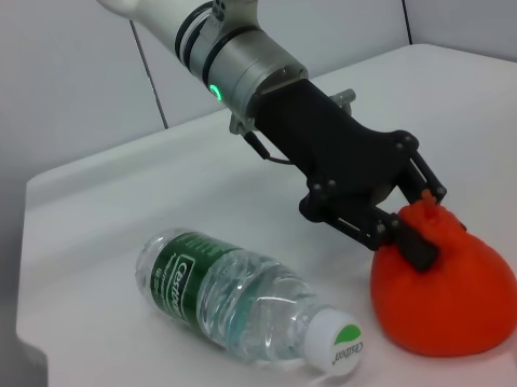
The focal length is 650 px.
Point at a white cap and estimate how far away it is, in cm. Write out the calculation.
Pixel: (332, 345)
Edge pixels: (305, 333), (362, 351)
Size in pixels = √((362 − 305)² + (351 − 333)²) = 60 px
Real size ≈ 3.2 cm
Distance from the camera = focal length × real size ÷ size in pixels = 650 × 3.2 ÷ 60 = 34.7 cm
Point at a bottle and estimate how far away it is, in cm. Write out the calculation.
Pixel: (234, 294)
Edge pixels: (225, 347), (277, 261)
Size in pixels = √((277 − 225)² + (347 − 261)²) = 100 px
Real size ≈ 5.8 cm
Distance from the camera = focal length × real size ÷ size in pixels = 650 × 5.8 ÷ 100 = 37.7 cm
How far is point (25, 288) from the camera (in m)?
0.58
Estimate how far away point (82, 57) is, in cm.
85.8
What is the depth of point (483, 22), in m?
0.83
